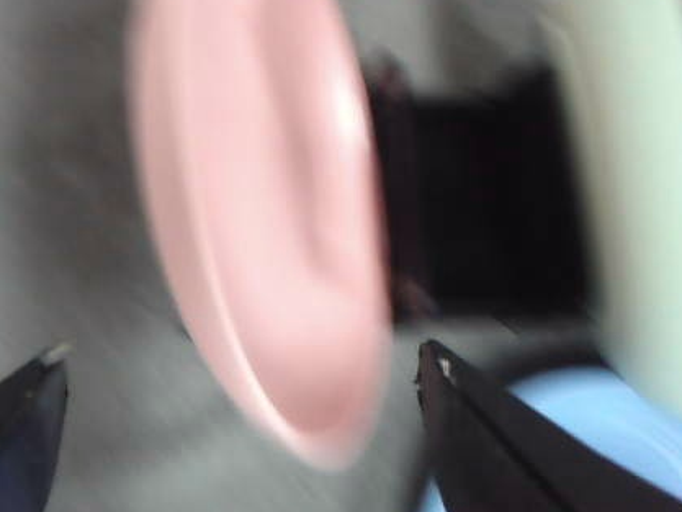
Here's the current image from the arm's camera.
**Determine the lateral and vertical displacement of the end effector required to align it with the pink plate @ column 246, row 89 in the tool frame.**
left 0.1cm and up 0.9cm

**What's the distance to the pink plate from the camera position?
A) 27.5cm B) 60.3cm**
A)

